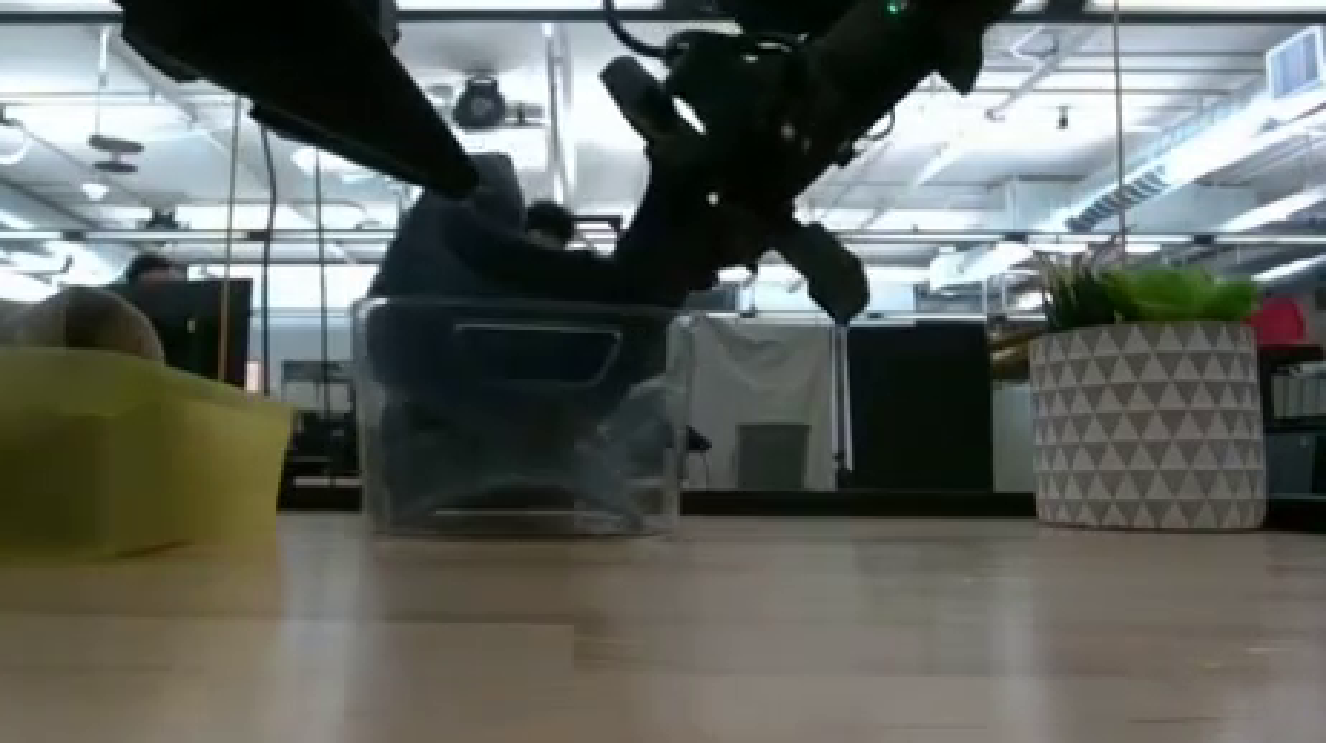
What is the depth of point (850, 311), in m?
0.44
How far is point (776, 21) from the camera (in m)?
0.49
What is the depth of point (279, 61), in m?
0.23
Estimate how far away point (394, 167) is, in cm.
27.9
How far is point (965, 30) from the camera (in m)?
0.45
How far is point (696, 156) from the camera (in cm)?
46.9
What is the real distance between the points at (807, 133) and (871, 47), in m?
0.08
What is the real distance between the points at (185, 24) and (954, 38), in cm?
36.2
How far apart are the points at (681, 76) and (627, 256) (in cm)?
9.9
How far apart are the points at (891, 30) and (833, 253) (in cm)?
11.8
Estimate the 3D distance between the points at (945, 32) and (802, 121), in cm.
11.2
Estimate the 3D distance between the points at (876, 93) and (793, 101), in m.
0.08
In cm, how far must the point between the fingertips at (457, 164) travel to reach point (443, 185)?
1.9
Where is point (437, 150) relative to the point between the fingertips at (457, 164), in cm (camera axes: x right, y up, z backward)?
-0.2, -0.1, 2.1
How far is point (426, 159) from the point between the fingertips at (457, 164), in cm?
2.2
